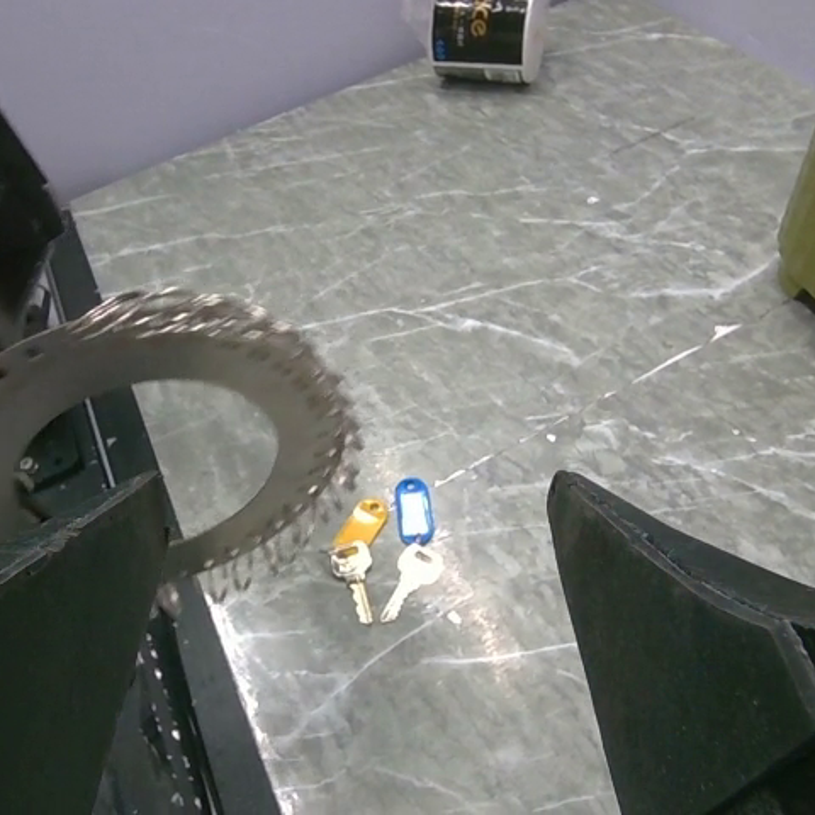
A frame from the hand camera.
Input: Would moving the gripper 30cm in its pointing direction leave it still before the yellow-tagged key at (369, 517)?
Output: No
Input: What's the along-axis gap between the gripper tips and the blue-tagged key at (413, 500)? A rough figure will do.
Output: 16cm forward.
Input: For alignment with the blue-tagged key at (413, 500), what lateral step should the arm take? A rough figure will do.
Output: Roughly 3cm right.
